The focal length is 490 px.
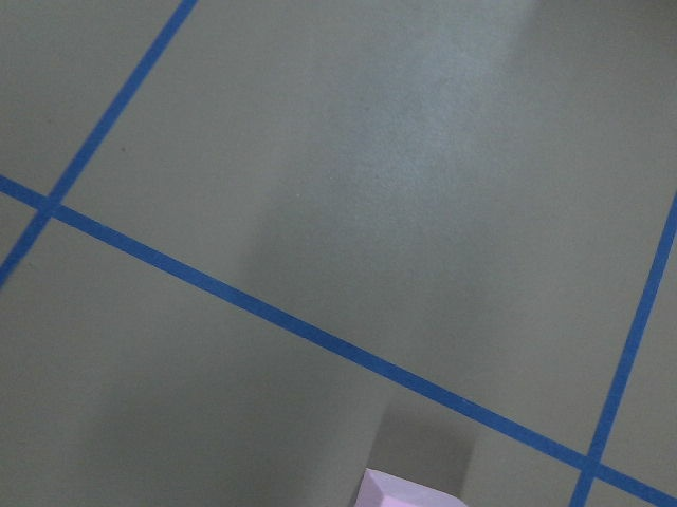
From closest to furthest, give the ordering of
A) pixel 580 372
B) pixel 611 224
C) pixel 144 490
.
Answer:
pixel 144 490 → pixel 580 372 → pixel 611 224

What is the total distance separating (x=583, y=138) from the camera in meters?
0.392

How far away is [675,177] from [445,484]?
303mm

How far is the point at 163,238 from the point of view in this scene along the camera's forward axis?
1.127 feet

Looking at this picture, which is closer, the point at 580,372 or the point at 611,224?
the point at 580,372

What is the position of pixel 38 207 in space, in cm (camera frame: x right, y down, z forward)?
(-20.8, -3.1, 33.8)

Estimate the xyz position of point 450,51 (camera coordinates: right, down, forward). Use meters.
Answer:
(0.090, -0.162, 0.393)

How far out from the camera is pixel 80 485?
31.0 centimetres

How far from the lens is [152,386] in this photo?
32.5cm

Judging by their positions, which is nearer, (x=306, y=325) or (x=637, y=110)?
(x=306, y=325)

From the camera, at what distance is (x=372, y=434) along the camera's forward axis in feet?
1.097

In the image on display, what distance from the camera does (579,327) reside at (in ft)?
1.192

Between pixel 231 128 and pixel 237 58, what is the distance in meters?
0.057

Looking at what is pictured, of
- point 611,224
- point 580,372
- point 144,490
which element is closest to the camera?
point 144,490

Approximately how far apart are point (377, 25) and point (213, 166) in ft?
0.571

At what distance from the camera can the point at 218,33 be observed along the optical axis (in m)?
0.375

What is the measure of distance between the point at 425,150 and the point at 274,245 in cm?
13.7

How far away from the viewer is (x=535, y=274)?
0.367 metres

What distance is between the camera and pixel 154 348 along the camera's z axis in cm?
33.0

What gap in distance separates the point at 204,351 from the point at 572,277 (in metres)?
0.276

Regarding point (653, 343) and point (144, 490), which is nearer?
point (144, 490)

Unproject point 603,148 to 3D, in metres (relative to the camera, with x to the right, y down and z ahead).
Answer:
(0.213, -0.083, 0.392)

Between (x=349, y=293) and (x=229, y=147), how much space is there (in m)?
0.139
